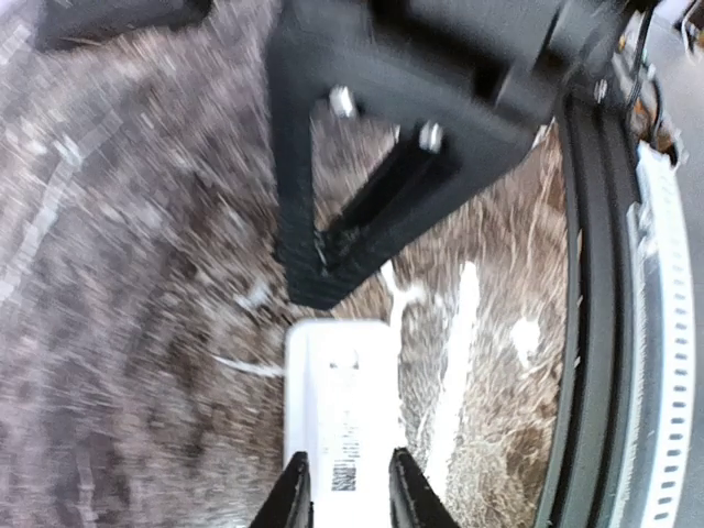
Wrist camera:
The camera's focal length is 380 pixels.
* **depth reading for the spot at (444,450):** 16.4 cm
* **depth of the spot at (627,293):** 19.4 cm
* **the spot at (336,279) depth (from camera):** 11.4 cm
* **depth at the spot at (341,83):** 7.4 cm
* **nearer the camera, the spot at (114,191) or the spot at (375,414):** the spot at (375,414)
